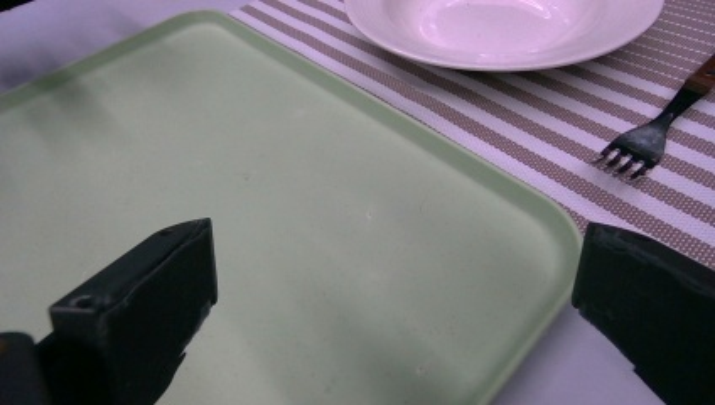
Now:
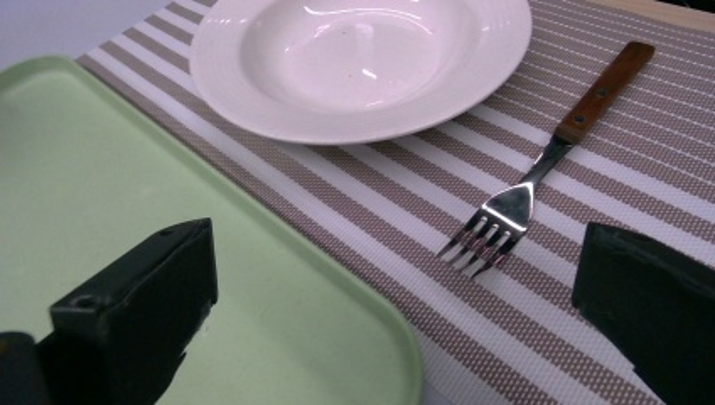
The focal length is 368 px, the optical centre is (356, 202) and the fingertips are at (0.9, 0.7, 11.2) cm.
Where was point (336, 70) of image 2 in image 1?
[465, 30]
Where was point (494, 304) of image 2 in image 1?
[636, 214]
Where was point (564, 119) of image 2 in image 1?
[689, 77]
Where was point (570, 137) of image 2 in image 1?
[700, 88]
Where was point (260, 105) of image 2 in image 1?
[400, 37]
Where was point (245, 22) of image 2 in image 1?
out of view
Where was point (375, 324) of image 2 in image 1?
[527, 218]
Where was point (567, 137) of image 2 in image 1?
[696, 89]
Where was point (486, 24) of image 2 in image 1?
out of view
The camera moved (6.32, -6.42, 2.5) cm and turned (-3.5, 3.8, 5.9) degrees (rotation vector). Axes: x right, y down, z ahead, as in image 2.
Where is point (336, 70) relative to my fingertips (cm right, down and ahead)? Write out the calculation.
Match in image 1: (465, 30)
Lens distortion: small
With the camera's turn undone = (465, 30) rotated by (3.5, -3.8, -5.9) degrees = (422, -5)
Parallax in x = 422 - 336 = 86 px
Pixels from centre = 422 - 356 = 66 px
Depth = (focal length * move right - pixels from centre * move ahead) / parallax = (368 * 6.32 - 66 * 2.5) / 86 = (2325.76 - 165) / 86 = 2160.76 / 86 = 25.1 cm
Right of the camera = (x - centre x) * depth / focal length = (336 - 356) * 25.1 / 368 = -1.4 cm
Down from the camera = (y - centre y) * depth / focal length = (70 - 202) * 25.1 / 368 = -9.0 cm
Offset = (right, down, depth) - fingertips = (-1.4, -9.0, 25.1) - (0.9, 0.7, 11.2) = (-2.3, -9.7, 13.9) cm
Is that point where the fingertips would close? no
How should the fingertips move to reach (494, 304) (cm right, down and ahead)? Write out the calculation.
Match in image 1: (636, 214)
Lens distortion: small
With the camera's turn undone = (636, 214) rotated by (3.5, -3.8, -5.9) degrees = (598, 165)
Parallax in y = 165 - 304 = -139 px
Pixels from centre = 165 - 202 = -37 px
Depth = (focal length * move down - pixels from centre * move ahead) / parallax = (368 * (-6.42) - (-37) * 2.5) / (-139) = (-2362.56 - (-92.5)) / (-139) = -2270.06 / (-139) = 16.3 cm
Right of the camera = (x - centre x) * depth / focal length = (494 - 356) * 16.3 / 368 = 6.1 cm
Down from the camera = (y - centre y) * depth / focal length = (304 - 202) * 16.3 / 368 = 4.5 cm
Offset = (right, down, depth) - fingertips = (6.1, 4.5, 16.3) - (0.9, 0.7, 11.2) = (5.2, 3.8, 5.1) cm
Is that point where the fingertips would close? no
